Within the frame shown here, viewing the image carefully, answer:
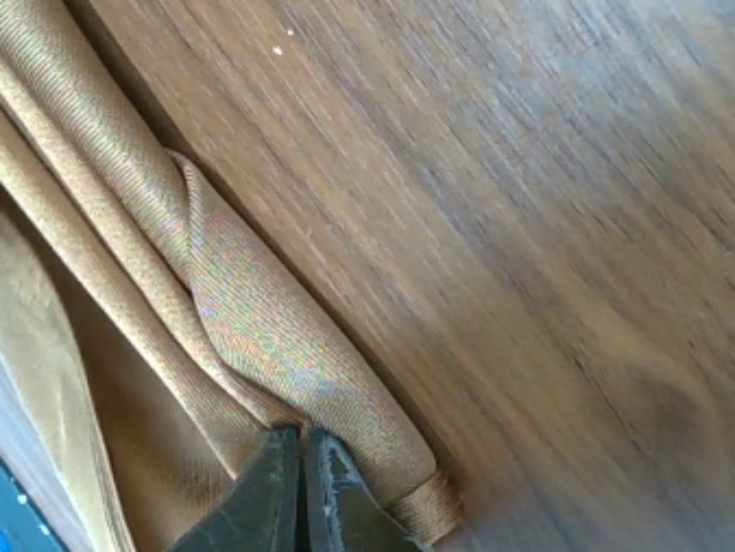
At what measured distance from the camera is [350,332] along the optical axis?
13.6 cm

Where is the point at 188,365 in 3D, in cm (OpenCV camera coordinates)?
(-3.1, 1.6, 14.8)

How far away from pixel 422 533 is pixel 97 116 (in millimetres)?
85

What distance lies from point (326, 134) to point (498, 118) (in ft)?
0.09

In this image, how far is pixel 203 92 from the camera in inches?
5.15

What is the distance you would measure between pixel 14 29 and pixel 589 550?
0.390ft

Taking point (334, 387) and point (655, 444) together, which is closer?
point (655, 444)

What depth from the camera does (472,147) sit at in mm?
105

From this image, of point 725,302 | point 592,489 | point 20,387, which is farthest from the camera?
point 20,387

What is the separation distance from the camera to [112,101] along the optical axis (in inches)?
5.40

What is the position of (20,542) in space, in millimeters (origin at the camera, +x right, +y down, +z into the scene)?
(-138, 105, 324)

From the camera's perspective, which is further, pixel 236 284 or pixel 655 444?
pixel 236 284

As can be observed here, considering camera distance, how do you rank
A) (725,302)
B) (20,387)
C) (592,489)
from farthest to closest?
1. (20,387)
2. (592,489)
3. (725,302)

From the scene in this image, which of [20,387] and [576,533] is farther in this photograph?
[20,387]

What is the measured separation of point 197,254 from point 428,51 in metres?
0.05

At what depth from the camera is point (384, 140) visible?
113 mm

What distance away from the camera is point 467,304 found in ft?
0.38

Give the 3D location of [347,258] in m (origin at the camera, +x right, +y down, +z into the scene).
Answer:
(-0.003, -0.002, 0.128)

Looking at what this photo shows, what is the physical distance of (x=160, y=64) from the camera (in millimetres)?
134

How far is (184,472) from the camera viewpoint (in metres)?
0.17

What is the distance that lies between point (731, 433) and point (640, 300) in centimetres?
1.9

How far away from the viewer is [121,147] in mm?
137
